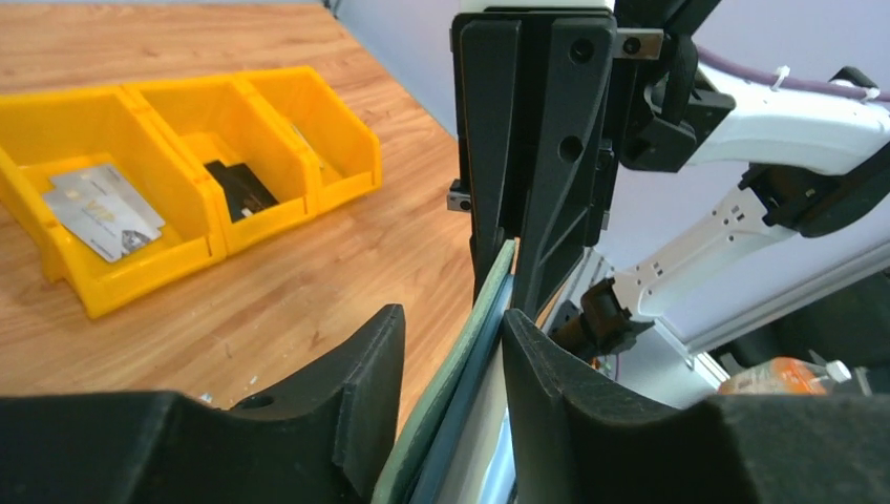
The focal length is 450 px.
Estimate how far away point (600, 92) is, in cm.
15.4
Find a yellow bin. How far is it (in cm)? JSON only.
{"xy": [72, 130], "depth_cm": 40.6}
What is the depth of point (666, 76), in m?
0.256
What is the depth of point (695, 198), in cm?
79.8
